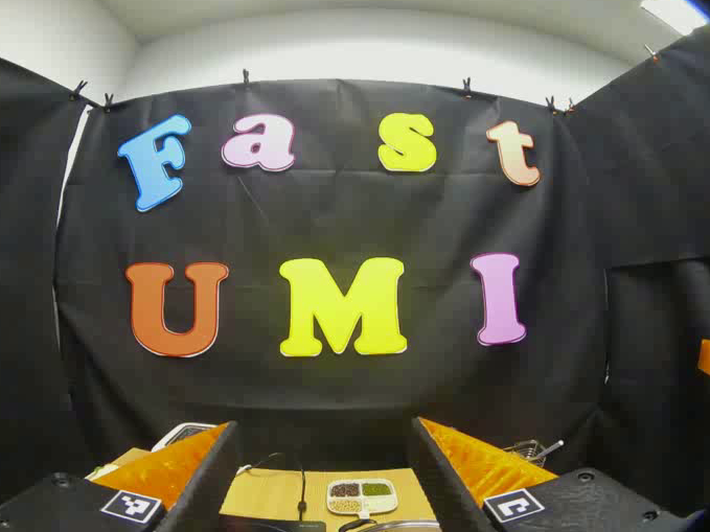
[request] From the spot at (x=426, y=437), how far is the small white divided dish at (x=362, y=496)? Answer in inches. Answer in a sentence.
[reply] The direct distance between the spot at (x=426, y=437) and the small white divided dish at (x=362, y=496) works out to 25.3 inches.
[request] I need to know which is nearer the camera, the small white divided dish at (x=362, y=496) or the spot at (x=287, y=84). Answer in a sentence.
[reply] Between the small white divided dish at (x=362, y=496) and the spot at (x=287, y=84), the one that comes first in depth is the small white divided dish at (x=362, y=496).
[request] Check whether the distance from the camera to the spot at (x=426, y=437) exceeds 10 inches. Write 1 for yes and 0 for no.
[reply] 0
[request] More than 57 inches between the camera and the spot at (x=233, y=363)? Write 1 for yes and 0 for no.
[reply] 0
